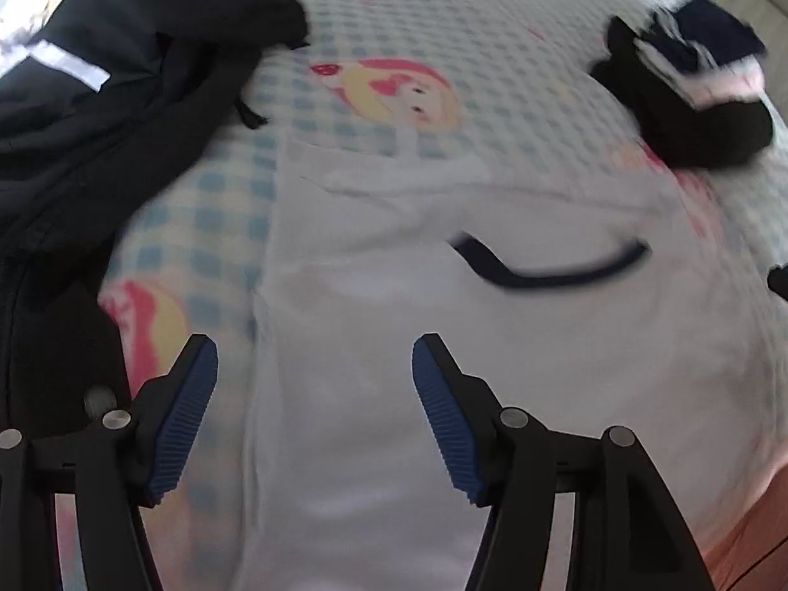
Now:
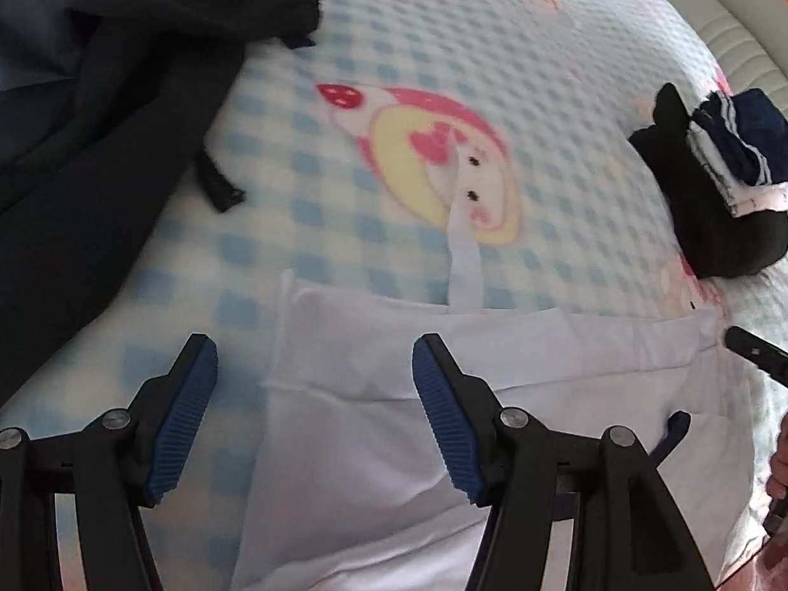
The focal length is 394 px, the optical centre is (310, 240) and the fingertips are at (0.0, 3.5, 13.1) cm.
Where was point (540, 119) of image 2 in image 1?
[483, 62]
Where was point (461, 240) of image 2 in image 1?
[405, 130]
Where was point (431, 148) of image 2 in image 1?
[386, 88]
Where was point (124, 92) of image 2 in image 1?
[191, 77]
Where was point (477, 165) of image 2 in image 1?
[421, 92]
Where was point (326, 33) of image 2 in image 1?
[314, 35]
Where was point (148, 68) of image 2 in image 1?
[203, 64]
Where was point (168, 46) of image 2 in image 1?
[212, 52]
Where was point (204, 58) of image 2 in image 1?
[235, 56]
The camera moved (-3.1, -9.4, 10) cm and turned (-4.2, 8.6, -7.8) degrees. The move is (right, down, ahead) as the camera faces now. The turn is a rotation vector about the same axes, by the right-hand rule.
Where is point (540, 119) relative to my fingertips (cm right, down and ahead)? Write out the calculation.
Same point in image 1: (483, 62)
Lens distortion: large, but it has little effect on this depth
With the camera's turn undone = (483, 62) rotated by (4.2, -8.6, 7.8) degrees = (444, 58)
Disparity in x = 444 - 540 = -96 px
Pixels from centre = 444 - 310 = 134 px
Depth = (focal length * move right - pixels from centre * move ahead) / disparity = (394 * (-3.1) - 134 * 10) / (-96) = (-1221.4 - 1340) / (-96) = -2561.4 / (-96) = 26.7 cm
Right of the camera: about 18.5 cm
Down from the camera: about -9.7 cm
Offset = (right, down, depth) - fingertips = (18.5, -9.7, 26.7) - (0.0, 3.5, 13.1) = (18.5, -13.2, 13.6) cm
Between the fingers? no
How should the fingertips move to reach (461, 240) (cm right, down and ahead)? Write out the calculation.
Same point in image 1: (405, 130)
Lens distortion: small
With the camera's turn undone = (405, 130) rotated by (4.2, -8.6, 7.8) degrees = (361, 112)
Disparity in y = 112 - 240 = -128 px
Pixels from centre = 112 - 240 = -128 px
Depth = (focal length * move down - pixels from centre * move ahead) / disparity = (394 * (-9.4) - (-128) * 10) / (-128) = (-3703.6 - (-1280)) / (-128) = -2423.6 / (-128) = 18.9 cm
Right of the camera: about 7.6 cm
Down from the camera: about 0.0 cm
Offset = (right, down, depth) - fingertips = (7.6, 0.0, 18.9) - (0.0, 3.5, 13.1) = (7.6, -3.5, 5.8) cm
Between the fingers? no
